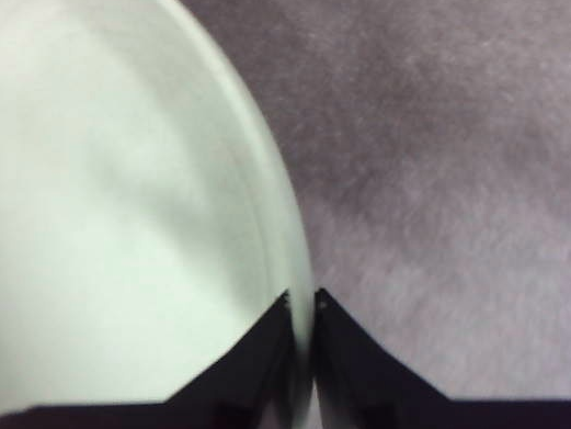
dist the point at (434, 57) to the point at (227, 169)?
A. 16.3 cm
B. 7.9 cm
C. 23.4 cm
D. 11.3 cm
B. 7.9 cm
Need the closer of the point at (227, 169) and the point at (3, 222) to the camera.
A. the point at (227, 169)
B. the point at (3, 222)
A. the point at (227, 169)
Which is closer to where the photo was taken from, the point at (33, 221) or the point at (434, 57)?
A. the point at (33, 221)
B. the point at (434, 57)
B. the point at (434, 57)
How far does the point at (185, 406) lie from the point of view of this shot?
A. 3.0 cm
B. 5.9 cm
B. 5.9 cm
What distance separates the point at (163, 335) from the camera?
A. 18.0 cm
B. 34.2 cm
A. 18.0 cm
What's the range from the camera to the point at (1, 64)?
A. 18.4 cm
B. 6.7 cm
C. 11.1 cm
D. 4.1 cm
A. 18.4 cm
